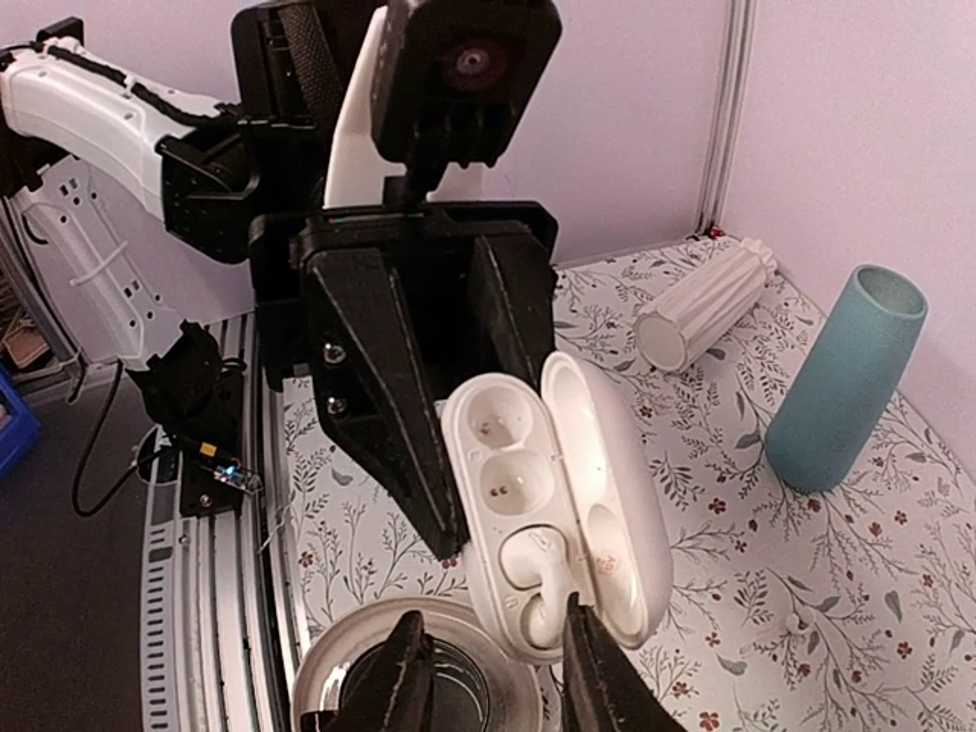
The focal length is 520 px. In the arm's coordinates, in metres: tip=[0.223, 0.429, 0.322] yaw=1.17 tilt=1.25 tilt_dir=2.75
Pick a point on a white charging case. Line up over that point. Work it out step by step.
White charging case: pixel (557, 461)
Spot straight below the gripper: (498, 636)
Gap right in the image ≈ 0.014 m
Gap up in the image ≈ 0.035 m
Image right, in the arm's axes = (cos(yaw), sin(yaw)) = (cos(1.17), sin(1.17)) = (0.390, 0.921)
Image up, in the arm's axes = (-sin(yaw), cos(yaw)) = (-0.921, 0.390)
Move = gap right * image right + gap up * image up = 0.014 * (0.390, 0.921) + 0.035 * (-0.921, 0.390) = (-0.027, 0.027) m
New position = tip + move = (0.223, 0.429) + (-0.027, 0.027) = (0.196, 0.456) m
Length of the move = sqrt((-0.027)^2 + 0.027^2) = 0.038 m
Lined up to begin with (within 0.02 m)? 0.038 >= 0.02, so no
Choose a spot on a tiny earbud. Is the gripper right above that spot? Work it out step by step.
Tiny earbud: pixel (534, 552)
Spot straight below the gripper: (498, 636)
Gap right in the image ≈ 0.008 m
Gap up in the image ≈ 0.014 m
Image right, in the arm's axes = (cos(yaw), sin(yaw)) = (cos(1.17), sin(1.17)) = (0.390, 0.921)
Image up, in the arm's axes = (-sin(yaw), cos(yaw)) = (-0.921, 0.390)
Move = gap right * image right + gap up * image up = 0.008 * (0.390, 0.921) + 0.014 * (-0.921, 0.390) = (-0.010, 0.013) m
New position = tip + move = (0.223, 0.429) + (-0.010, 0.013) = (0.213, 0.442) m
Length of the move = sqrt((-0.010)^2 + 0.013^2) = 0.016 m
Lined up (within 0.02 m)? 0.016 < 0.02, so yes
